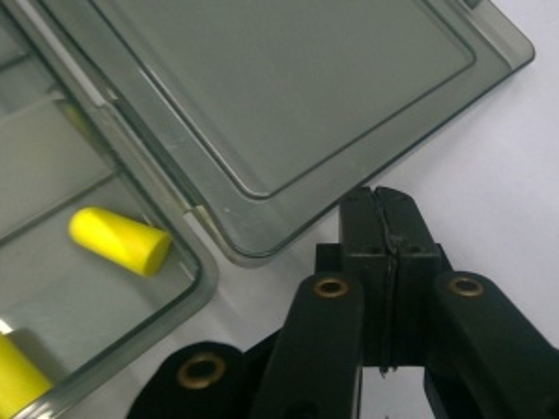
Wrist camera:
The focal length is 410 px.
Q: To pick up the yellow foam plug at <128, 242>, how wide is it across, in m?
A: 0.011
Q: Out of the yellow foam plug at <128, 242> and the lid at <275, 77>, which is closer in?
A: yellow foam plug
Q: Next, the distance between the lid at <275, 77> and the yellow foam plug at <128, 242>. (in m)
A: 0.071
Q: Measure the yellow foam plug at <128, 242> for me, longest side. (in m)
A: 0.025
